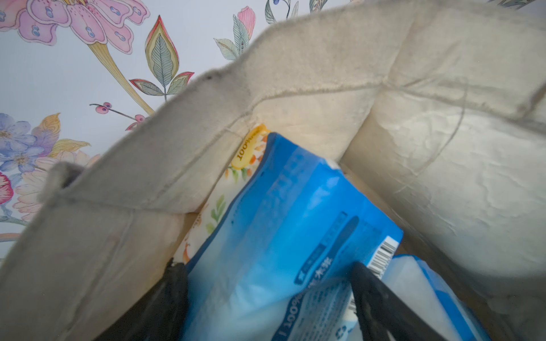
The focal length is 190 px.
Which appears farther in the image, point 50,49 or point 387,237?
point 50,49

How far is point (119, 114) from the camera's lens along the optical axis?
0.286 meters

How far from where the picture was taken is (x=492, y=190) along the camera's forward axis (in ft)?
0.333

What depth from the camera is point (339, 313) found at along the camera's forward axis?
9.4 centimetres

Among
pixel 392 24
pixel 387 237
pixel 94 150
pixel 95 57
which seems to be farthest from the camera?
pixel 94 150

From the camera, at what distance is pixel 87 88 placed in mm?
246

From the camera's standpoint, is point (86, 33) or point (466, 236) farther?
point (86, 33)

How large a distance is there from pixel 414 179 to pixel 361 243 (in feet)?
0.239

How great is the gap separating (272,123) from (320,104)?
2.7 centimetres

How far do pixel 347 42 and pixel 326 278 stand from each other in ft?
0.322

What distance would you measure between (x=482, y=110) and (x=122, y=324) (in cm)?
15.7

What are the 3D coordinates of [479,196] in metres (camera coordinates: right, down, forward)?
(0.118, 0.016, 0.108)

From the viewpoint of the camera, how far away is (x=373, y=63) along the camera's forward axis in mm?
89

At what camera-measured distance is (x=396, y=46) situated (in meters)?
0.084

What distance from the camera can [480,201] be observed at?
0.110 meters

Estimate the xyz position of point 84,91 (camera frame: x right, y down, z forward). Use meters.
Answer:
(-0.240, -0.090, 0.246)

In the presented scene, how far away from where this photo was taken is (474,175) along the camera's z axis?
0.339ft

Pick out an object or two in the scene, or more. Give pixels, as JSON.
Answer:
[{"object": "floral pack", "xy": [225, 189]}, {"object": "blue barcode pack", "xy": [295, 221]}]
